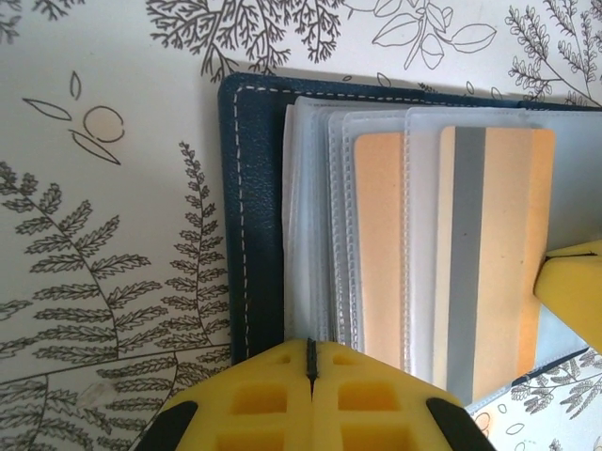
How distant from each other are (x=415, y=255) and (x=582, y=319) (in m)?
0.064

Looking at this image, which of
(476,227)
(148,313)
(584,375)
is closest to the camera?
(148,313)

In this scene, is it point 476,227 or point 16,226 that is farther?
point 476,227

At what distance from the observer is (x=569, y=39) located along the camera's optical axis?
0.137 metres

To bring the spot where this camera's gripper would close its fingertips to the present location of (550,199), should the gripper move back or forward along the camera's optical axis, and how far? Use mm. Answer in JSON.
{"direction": "forward", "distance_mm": 29}

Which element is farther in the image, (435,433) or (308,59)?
(308,59)

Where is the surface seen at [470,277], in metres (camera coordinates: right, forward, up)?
(0.049, 0.106, -0.015)

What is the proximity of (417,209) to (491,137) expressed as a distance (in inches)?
1.32

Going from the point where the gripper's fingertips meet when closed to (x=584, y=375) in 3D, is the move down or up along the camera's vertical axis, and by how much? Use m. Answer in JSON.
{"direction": "down", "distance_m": 0.036}

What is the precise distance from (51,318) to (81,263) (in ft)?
0.041

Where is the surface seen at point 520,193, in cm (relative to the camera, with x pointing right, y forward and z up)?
(6.7, 11.3, 1.0)

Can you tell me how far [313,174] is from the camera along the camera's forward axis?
8.5 cm

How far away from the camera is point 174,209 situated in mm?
82

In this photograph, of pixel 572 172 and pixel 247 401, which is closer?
pixel 247 401

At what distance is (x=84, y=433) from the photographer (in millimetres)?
79

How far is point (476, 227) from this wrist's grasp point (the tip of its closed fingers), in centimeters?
5.9

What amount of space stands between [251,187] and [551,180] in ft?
0.335

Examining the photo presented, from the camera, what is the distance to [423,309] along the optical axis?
0.323 feet

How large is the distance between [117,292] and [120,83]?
4.4cm

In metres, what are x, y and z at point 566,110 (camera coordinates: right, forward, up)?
(0.102, 0.140, 0.045)

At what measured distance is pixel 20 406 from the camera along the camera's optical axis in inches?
2.89

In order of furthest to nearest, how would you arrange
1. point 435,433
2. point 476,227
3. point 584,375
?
point 584,375
point 476,227
point 435,433

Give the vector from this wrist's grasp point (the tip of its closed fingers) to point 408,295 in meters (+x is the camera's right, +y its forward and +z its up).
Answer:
(0.025, 0.002, 0.016)

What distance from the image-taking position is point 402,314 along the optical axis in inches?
3.75

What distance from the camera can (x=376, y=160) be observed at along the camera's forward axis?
85mm

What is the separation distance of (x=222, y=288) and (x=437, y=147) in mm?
65

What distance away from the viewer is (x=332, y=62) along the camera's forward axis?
0.095m
